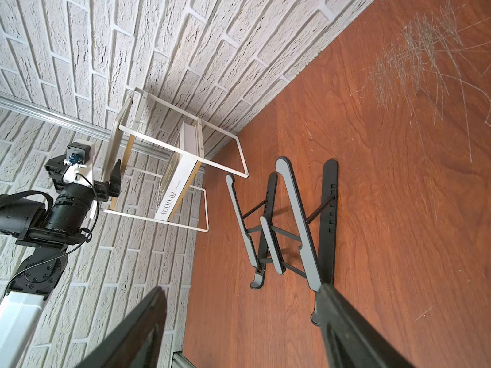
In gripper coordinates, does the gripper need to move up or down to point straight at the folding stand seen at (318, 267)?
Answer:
down
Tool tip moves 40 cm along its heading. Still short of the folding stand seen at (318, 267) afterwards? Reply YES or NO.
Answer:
NO
